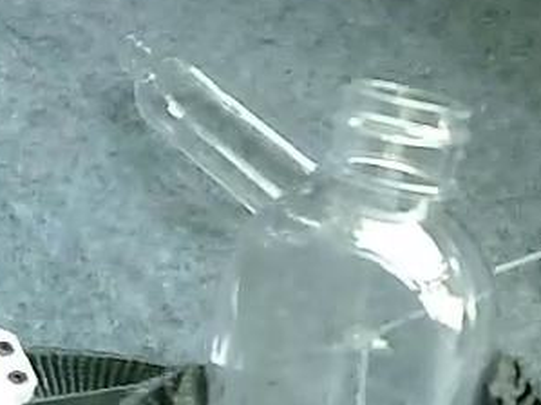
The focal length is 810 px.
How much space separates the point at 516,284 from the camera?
352mm

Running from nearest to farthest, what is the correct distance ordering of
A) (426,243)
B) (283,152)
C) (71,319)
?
(426,243)
(71,319)
(283,152)

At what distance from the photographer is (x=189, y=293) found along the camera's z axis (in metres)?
0.354

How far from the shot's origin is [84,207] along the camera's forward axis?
1.223ft

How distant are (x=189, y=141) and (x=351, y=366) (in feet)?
0.928

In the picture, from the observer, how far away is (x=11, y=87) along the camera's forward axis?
1.313 ft

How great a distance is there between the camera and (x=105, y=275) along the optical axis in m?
0.359

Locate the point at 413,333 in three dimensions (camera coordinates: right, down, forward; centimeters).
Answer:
(2.0, 1.8, 11.0)

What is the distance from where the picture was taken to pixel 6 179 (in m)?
0.379

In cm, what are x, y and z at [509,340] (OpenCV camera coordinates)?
(10.2, 5.9, 34.1)

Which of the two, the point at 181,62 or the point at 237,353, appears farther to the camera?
the point at 181,62

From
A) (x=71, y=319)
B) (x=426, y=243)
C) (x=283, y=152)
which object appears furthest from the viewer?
(x=283, y=152)

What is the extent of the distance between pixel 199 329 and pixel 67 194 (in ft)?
0.290

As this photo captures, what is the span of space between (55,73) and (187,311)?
13.8 centimetres

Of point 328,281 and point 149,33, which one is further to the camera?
point 149,33

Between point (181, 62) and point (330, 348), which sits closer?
point (330, 348)

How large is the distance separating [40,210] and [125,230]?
0.127ft

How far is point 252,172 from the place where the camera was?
0.377m

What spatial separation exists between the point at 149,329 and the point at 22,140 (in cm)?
11.0

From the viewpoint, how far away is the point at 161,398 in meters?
0.113

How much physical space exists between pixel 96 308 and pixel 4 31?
0.498ft

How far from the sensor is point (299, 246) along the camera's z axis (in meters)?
0.114

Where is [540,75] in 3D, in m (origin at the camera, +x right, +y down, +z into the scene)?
(0.134, -0.063, 0.398)
